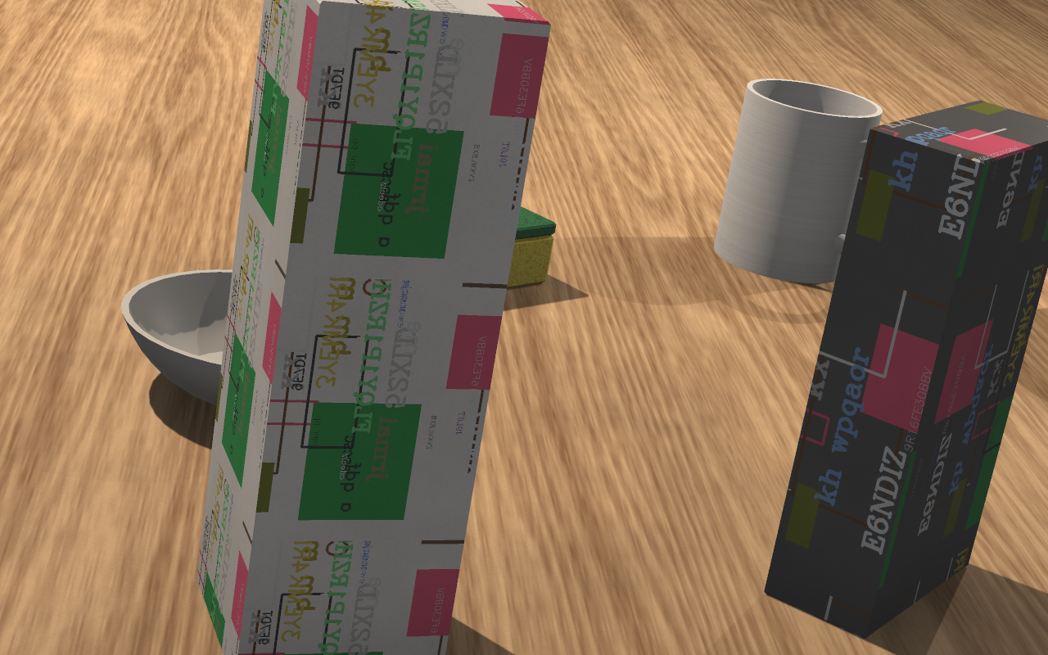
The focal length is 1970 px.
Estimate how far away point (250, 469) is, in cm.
58.3
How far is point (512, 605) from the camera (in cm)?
67.3
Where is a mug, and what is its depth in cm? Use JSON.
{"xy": [793, 179], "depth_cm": 104.7}
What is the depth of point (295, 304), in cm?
55.5
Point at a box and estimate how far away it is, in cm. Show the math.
Position in the image: (915, 363)
Opposite edges: (858, 635), (981, 100)
Span in the image = √((981 - 858)² + (635 - 100)²) = 549 px
Actual span ≈ 19.7 cm
Distance from the camera = focal length · actual span / span in the image = 1970 · 19.7 / 549 = 70.7 cm
